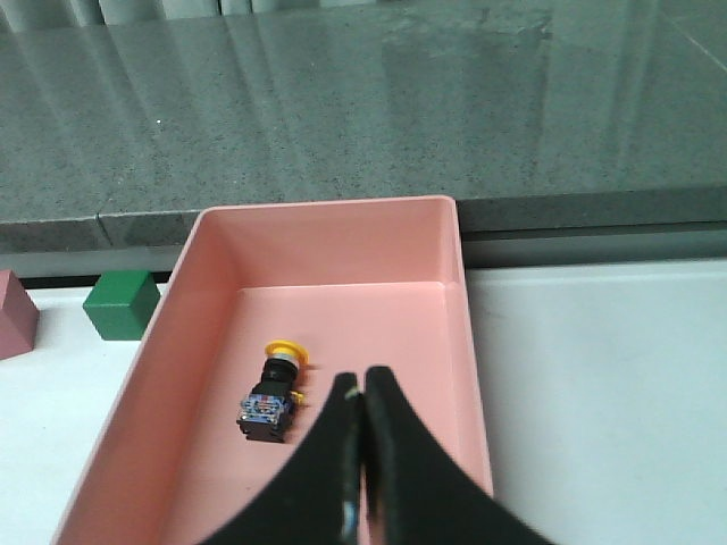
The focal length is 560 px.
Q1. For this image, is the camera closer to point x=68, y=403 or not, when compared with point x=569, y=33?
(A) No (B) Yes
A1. (B) Yes

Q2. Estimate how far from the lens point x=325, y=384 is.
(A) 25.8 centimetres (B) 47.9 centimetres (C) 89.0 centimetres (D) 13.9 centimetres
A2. (B) 47.9 centimetres

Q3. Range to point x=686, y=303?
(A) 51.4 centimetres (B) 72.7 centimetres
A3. (A) 51.4 centimetres

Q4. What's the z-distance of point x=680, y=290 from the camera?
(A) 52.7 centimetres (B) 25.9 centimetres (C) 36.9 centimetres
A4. (A) 52.7 centimetres

